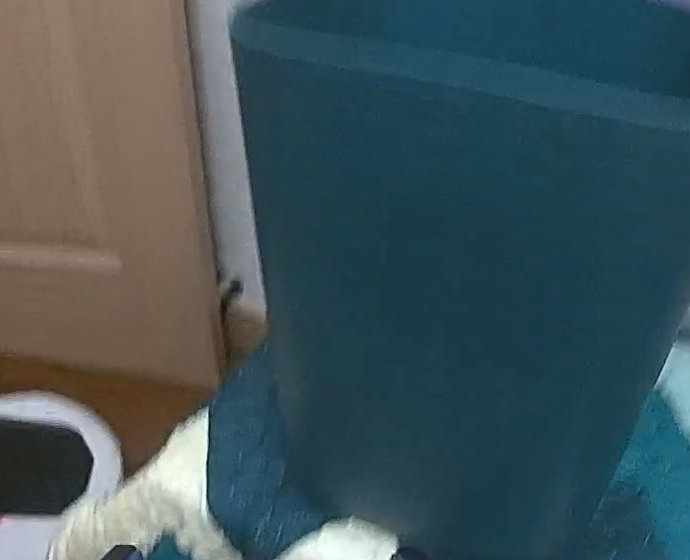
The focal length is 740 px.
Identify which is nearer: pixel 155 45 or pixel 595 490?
pixel 595 490

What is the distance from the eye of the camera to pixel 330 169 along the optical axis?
0.284m

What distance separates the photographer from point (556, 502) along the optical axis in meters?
0.356

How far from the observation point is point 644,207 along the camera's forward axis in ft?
0.797

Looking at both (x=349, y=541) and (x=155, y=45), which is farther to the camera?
(x=155, y=45)

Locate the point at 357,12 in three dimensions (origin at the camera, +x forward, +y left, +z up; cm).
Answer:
(41.6, -1.0, 15.8)

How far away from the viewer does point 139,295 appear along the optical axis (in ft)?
3.278

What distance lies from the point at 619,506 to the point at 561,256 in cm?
25.4

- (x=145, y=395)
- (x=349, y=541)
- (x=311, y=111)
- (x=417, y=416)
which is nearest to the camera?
(x=311, y=111)

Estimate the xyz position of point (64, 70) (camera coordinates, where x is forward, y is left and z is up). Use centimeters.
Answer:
(81.5, 32.5, 25.8)

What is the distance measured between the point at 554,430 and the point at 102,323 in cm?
85.1

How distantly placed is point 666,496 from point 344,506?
220 mm

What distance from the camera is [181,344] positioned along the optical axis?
103.8 cm

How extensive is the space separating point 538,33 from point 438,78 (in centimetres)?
22.3

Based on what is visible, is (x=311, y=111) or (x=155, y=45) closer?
(x=311, y=111)

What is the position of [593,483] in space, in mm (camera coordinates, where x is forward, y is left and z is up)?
(352, -128, -99)

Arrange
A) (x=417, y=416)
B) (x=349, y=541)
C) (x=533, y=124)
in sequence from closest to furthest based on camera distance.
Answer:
1. (x=533, y=124)
2. (x=417, y=416)
3. (x=349, y=541)

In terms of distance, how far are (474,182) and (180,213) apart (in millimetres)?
694

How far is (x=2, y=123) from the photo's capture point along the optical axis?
0.873 meters

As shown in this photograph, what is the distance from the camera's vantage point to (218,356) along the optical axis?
104.7cm

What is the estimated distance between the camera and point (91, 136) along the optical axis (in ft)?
2.832

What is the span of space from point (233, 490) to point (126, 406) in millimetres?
647

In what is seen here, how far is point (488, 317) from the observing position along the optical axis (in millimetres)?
296
